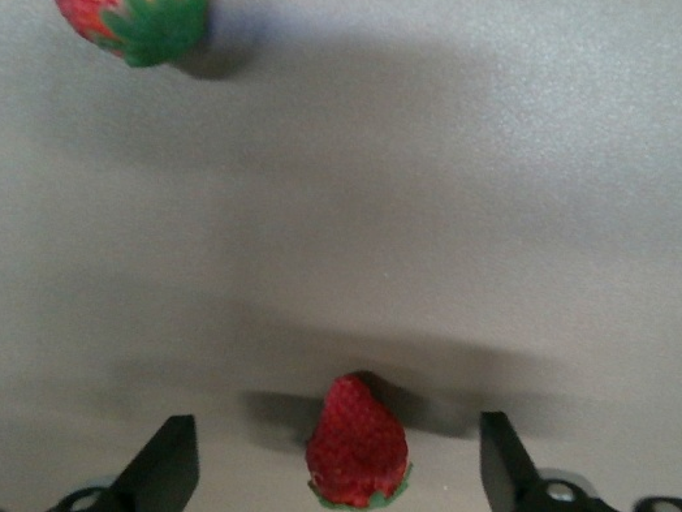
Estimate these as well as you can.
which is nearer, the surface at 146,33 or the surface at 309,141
The surface at 146,33
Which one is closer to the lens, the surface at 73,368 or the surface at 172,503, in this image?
The surface at 172,503
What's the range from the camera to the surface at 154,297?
158 millimetres
